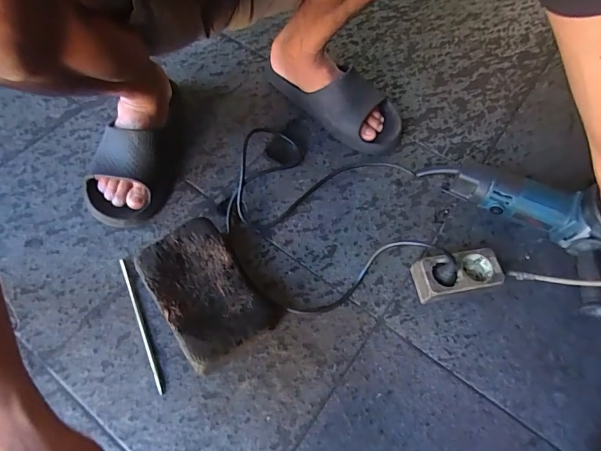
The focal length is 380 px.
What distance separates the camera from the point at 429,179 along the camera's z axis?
0.603 m

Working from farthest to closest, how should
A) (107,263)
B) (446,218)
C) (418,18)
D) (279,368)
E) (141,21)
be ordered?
(418,18) → (446,218) → (107,263) → (279,368) → (141,21)

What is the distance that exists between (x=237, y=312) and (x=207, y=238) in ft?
0.346

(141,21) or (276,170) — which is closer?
(141,21)

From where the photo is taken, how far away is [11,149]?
1.968 ft

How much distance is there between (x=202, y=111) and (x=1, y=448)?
550mm

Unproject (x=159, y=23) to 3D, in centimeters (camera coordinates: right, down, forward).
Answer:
(-13.8, -19.8, 37.1)

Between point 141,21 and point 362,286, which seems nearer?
point 141,21

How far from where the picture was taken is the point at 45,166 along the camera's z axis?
588mm

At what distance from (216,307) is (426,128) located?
460 mm

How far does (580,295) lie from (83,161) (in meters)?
0.741

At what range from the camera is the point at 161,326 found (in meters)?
0.486

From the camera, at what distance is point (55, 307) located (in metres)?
0.489

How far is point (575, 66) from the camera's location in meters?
0.238

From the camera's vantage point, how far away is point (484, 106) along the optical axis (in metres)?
0.679

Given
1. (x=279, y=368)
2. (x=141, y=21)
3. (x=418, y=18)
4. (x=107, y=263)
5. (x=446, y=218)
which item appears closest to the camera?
(x=141, y=21)

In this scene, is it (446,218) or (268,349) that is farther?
(446,218)

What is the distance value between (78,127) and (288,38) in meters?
0.374

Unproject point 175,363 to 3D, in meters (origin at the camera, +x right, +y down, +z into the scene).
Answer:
(-0.155, 0.170, 0.467)

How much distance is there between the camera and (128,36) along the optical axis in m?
0.341

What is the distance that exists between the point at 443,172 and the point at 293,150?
24.0 centimetres

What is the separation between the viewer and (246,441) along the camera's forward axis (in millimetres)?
430

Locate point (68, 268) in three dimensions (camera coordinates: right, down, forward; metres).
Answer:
(-0.317, 0.058, 0.515)
